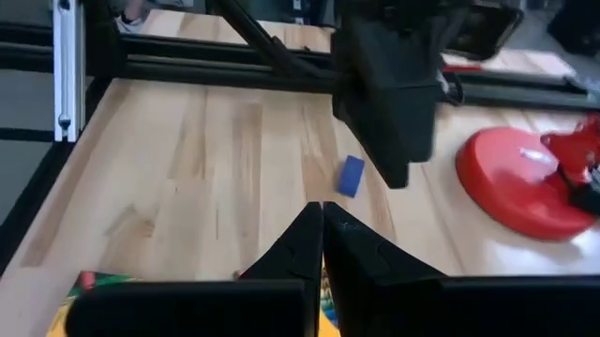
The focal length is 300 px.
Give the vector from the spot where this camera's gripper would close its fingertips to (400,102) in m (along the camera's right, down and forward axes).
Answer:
(0.040, -0.051, 0.040)

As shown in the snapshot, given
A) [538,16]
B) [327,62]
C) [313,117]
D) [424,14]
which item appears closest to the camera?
[424,14]

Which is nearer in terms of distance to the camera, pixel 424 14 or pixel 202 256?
pixel 424 14

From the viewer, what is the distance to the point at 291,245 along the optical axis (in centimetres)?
7.3

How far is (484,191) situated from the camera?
0.319 meters

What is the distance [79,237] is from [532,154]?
467mm

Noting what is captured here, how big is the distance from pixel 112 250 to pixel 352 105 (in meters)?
0.220

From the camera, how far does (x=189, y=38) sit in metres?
0.416

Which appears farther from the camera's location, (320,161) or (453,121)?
(453,121)

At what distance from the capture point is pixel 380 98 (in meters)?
0.150

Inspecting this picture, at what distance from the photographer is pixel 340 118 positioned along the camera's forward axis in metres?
0.235

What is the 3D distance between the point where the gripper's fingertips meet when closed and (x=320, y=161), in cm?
23.0

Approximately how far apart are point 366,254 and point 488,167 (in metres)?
0.325

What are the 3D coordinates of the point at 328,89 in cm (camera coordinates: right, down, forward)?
(4.1, -10.6, 41.0)

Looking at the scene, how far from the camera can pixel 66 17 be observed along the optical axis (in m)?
0.292

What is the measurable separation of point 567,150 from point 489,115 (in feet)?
0.480

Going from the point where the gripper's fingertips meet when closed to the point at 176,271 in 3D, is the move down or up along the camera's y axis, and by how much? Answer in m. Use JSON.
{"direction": "down", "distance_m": 0.063}

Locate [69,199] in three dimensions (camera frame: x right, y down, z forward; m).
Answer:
(-0.200, 0.027, 0.266)

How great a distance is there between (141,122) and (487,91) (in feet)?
1.535

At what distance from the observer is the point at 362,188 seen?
32.2cm

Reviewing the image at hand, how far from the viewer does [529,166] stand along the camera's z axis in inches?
13.31

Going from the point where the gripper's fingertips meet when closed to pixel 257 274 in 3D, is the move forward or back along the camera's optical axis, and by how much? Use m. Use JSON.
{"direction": "back", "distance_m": 0.049}

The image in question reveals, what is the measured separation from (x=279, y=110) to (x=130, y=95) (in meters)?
0.176

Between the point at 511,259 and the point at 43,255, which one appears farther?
the point at 511,259

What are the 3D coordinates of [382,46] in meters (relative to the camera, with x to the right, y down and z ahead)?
(0.043, -0.061, 0.152)

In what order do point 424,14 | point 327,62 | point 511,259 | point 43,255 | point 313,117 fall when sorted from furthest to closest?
1. point 327,62
2. point 313,117
3. point 511,259
4. point 43,255
5. point 424,14

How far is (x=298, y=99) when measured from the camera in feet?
1.309
